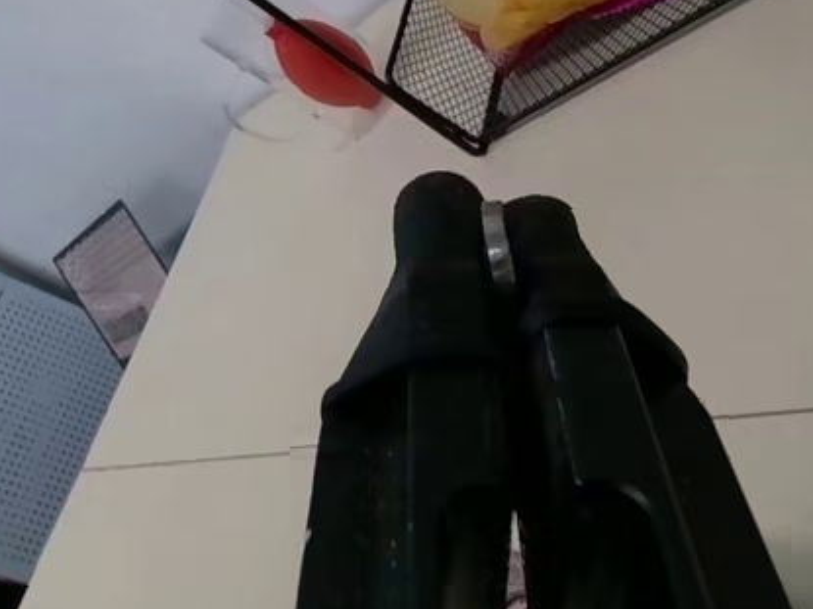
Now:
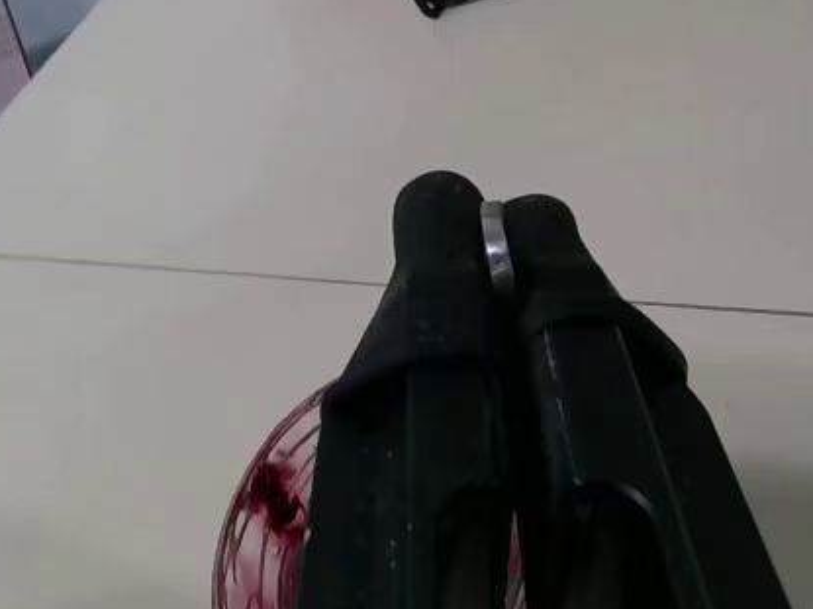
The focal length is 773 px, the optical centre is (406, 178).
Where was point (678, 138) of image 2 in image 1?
[717, 237]
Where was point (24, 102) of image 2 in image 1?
[164, 305]
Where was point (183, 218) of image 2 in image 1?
[313, 398]
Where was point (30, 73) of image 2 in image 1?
[165, 270]
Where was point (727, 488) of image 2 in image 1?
on the gripper
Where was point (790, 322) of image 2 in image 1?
out of view
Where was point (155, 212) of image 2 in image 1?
[290, 396]
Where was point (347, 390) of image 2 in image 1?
on the gripper
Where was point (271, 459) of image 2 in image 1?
out of view
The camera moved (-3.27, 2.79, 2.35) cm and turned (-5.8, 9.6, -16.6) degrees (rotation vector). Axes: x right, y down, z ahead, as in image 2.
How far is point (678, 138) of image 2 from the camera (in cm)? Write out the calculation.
Match in image 1: (717, 237)
Lens distortion: small
With the camera's turn undone = (717, 237) rotated by (5.8, -9.6, 16.6) degrees = (558, 222)
Disparity in x = 558 - 678 = -120 px
Pixels from centre = 558 - 406 = 152 px
Depth = (focal length * move right - pixels from centre * move ahead) / disparity = (773 * (-3.27) - 152 * 2.35) / (-120) = (-2527.71 - 357.2) / (-120) = -2884.91 / (-120) = 24.0 cm
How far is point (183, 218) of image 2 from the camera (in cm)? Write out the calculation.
Match in image 1: (313, 398)
Lens distortion: small
With the camera's turn undone = (313, 398) rotated by (5.8, -9.6, 16.6) degrees = (133, 269)
Disparity in y = 269 - 218 = 51 px
Pixels from centre = 269 - 178 = 91 px
Depth = (focal length * move down - pixels from centre * move ahead) / disparity = (773 * 2.79 - 91 * 2.35) / 51 = (2156.67 - 213.85) / 51 = 1942.82 / 51 = 38.1 cm
